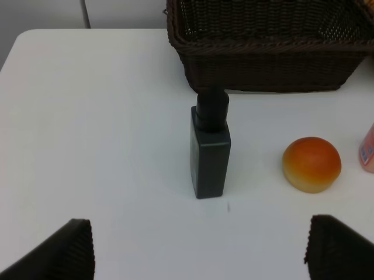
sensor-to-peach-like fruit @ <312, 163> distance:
41.0 cm.
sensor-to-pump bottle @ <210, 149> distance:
34.2 cm.
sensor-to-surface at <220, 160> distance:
36.2 cm.
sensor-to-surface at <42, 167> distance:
46.1 cm.
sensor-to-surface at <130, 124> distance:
51.8 cm.
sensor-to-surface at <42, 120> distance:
51.6 cm.
